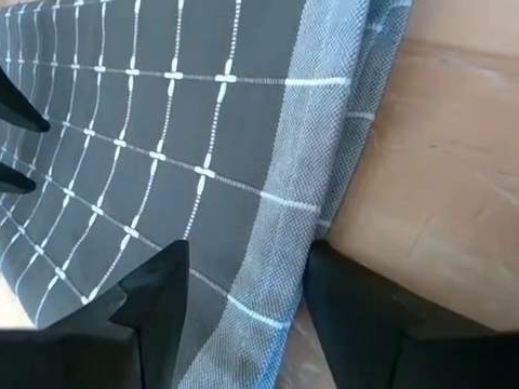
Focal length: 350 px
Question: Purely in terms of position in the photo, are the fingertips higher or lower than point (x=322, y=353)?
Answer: higher

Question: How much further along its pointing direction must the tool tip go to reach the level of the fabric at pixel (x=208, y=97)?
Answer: 37mm

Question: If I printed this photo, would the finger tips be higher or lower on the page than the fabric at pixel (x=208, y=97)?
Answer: lower

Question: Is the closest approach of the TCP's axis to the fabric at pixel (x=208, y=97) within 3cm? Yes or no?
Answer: no

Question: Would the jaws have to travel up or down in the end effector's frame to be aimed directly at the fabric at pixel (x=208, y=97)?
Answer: up

